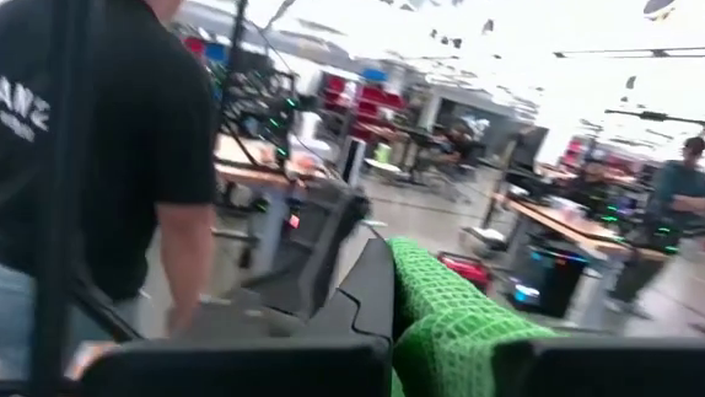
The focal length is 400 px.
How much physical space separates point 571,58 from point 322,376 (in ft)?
17.147

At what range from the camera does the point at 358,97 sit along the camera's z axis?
512.9 cm

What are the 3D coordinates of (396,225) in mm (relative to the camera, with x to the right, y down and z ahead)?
(471, 292, 4326)

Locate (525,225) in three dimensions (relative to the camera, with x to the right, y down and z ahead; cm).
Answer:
(163.4, 25.5, 377.1)

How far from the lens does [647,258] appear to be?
3137 mm

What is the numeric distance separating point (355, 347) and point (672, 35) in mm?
4724

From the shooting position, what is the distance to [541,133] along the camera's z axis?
155.45 inches

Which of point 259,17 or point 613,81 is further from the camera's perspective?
point 259,17

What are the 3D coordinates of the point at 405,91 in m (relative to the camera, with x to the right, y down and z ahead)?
(0.711, -1.428, 5.275)

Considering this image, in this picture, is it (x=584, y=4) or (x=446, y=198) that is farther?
(x=446, y=198)

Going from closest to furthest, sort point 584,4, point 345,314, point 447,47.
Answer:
point 345,314 → point 584,4 → point 447,47

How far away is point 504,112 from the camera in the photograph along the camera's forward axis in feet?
16.810

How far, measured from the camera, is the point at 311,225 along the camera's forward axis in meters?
0.459

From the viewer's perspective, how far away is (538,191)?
3859 mm

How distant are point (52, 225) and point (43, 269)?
61 millimetres

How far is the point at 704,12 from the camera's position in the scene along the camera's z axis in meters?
3.175

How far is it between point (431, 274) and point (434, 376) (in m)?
0.021

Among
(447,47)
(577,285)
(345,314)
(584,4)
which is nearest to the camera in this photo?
(345,314)

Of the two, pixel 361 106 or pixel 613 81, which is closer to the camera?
pixel 613 81

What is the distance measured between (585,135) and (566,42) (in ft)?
3.536

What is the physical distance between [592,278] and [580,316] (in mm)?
341

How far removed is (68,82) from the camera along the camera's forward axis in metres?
0.444

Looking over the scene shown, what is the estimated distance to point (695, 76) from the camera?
3588mm
